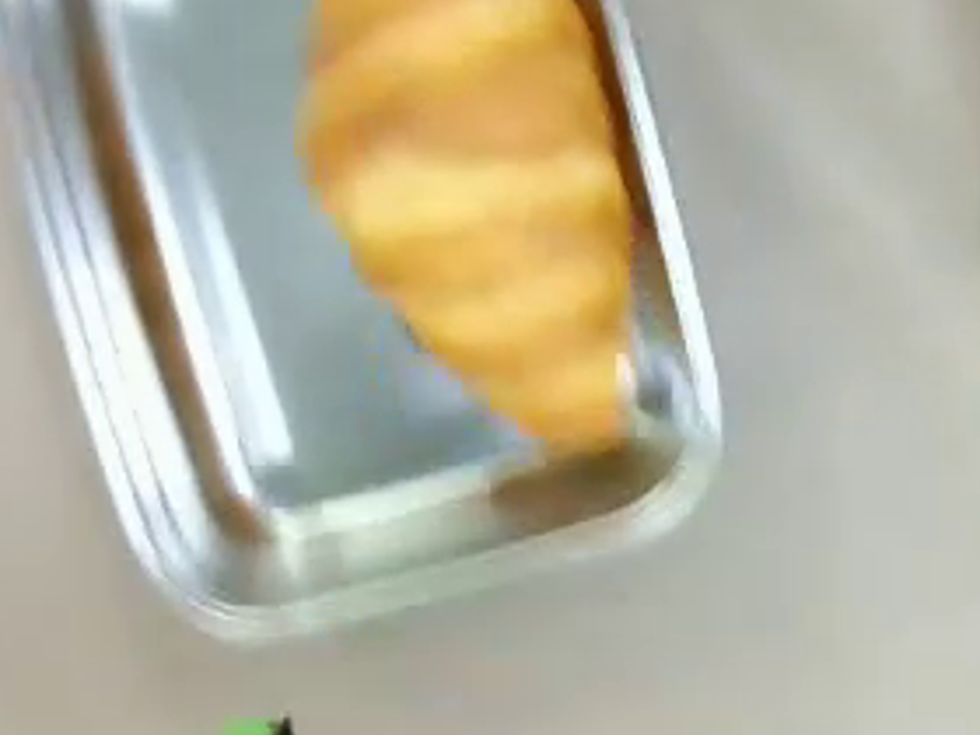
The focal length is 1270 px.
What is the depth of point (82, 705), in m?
0.323
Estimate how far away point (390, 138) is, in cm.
24.2
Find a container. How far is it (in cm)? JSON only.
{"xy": [208, 211], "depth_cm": 30.2}
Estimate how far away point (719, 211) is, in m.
0.313
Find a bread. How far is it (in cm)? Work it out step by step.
Pixel: (467, 120)
Edges: (302, 153), (610, 102)
Size in pixels = √((610 − 302)² + (153 − 102)²) = 312 px
Actual size ≈ 6.4 cm
Depth = focal length × actual size / size in pixels = 1270 × 6.4 / 312 = 26.1 cm
